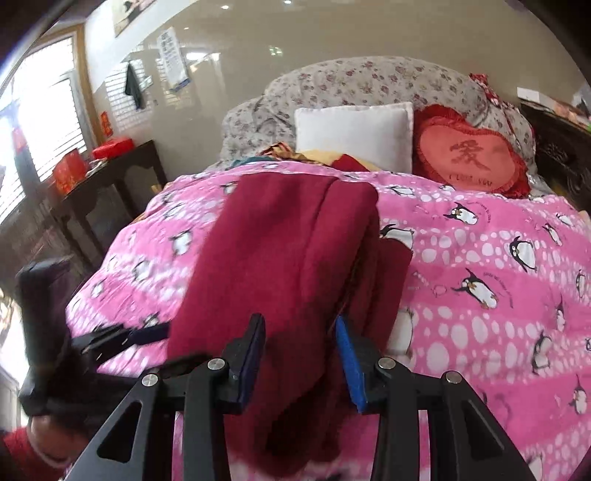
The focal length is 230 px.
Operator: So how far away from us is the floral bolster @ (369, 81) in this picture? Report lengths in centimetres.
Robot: 61.3 centimetres, roughly.
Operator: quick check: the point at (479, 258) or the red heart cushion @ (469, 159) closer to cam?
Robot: The point at (479, 258) sits closer.
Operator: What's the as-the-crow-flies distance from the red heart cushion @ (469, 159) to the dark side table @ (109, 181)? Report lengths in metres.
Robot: My estimate is 2.024 metres.
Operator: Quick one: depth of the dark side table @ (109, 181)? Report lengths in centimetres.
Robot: It's 117.6 centimetres away.
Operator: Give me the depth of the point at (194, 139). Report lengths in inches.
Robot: Approximately 51.6 inches.
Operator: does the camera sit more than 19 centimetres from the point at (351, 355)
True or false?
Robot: false
